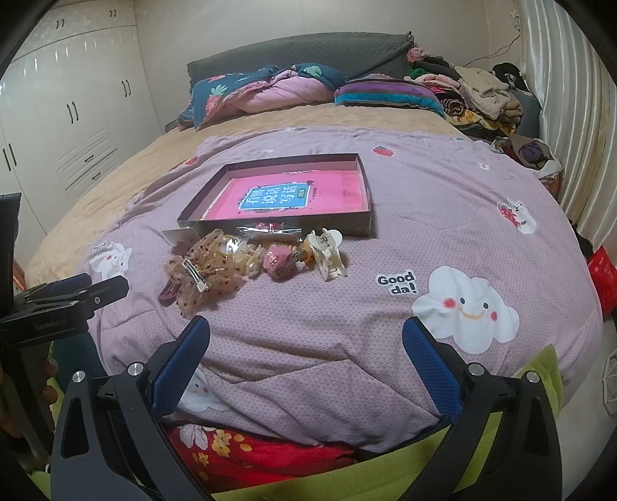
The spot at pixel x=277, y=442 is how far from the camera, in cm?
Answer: 22.7 centimeters
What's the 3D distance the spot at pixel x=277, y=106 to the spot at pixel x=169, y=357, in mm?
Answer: 1493 millimeters
